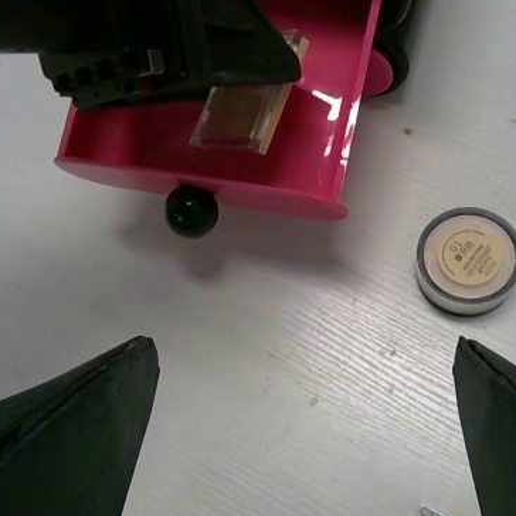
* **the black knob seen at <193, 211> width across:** 2.8 centimeters
